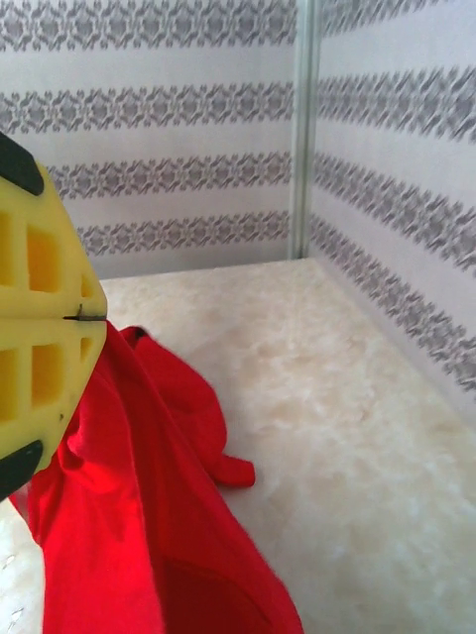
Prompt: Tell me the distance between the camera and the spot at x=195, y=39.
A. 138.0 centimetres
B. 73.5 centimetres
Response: B

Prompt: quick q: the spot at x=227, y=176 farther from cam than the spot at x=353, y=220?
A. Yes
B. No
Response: A

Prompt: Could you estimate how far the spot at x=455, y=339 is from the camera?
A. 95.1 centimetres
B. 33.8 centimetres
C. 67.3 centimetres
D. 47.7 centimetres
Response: D

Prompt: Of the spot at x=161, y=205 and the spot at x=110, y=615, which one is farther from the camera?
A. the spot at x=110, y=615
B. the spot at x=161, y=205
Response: B

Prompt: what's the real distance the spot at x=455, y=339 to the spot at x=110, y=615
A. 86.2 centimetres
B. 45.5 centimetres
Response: B

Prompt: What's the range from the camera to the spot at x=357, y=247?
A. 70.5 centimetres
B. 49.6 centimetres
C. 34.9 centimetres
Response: A

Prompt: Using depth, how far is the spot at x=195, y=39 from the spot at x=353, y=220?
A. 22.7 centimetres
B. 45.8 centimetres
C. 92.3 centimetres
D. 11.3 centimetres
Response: B

